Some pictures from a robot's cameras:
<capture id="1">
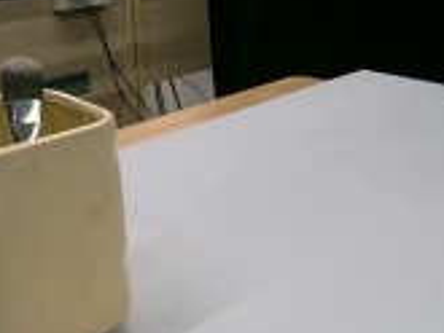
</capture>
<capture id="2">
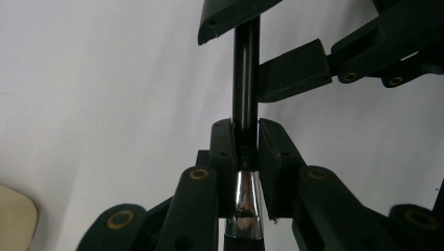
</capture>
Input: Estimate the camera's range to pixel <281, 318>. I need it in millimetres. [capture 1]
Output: 297 millimetres.
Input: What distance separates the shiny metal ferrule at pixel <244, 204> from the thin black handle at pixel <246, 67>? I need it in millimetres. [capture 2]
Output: 54 millimetres.
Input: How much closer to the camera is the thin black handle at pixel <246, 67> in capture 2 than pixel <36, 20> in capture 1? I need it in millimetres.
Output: 1416 millimetres.
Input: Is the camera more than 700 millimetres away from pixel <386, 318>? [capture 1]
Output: No.
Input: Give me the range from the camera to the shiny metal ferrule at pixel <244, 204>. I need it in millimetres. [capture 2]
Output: 86 millimetres.
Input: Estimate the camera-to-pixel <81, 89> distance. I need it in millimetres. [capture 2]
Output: 203 millimetres.
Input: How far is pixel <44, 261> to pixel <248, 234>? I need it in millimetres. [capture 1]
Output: 165 millimetres.
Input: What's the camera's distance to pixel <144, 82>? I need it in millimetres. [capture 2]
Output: 193 millimetres.
